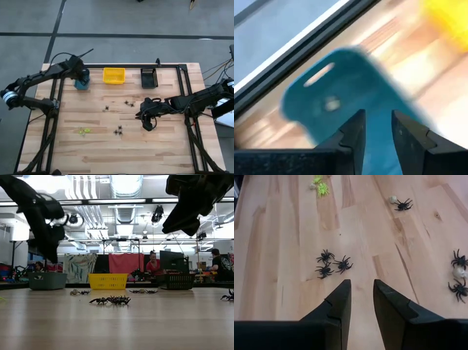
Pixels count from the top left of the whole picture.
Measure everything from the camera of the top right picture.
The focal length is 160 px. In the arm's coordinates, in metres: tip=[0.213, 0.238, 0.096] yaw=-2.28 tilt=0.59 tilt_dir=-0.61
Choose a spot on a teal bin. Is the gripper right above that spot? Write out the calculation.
Teal bin: pixel (348, 87)
Going straight down, the gripper lands at: (378, 121)
Gap right in the image: about -0.038 m
Gap up in the image: about 0.044 m
Image right, in the arm's axes = (cos(yaw), sin(yaw)) = (cos(-2.28), sin(-2.28)) = (-0.651, -0.759)
Image up, in the arm's axes = (-sin(yaw), cos(yaw)) = (0.759, -0.651)
Move = gap right * image right + gap up * image up = -0.038 * (-0.651, -0.759) + 0.044 * (0.759, -0.651) = (0.058, 0.000) m
Target = tip + move = (0.213, 0.238) + (0.058, 0.000) = (0.271, 0.238) m
Length of the move = sqrt(0.058^2 + 0.000^2) = 0.058 m
Lined up (within 0.02 m)? 0.058 >= 0.02, so no
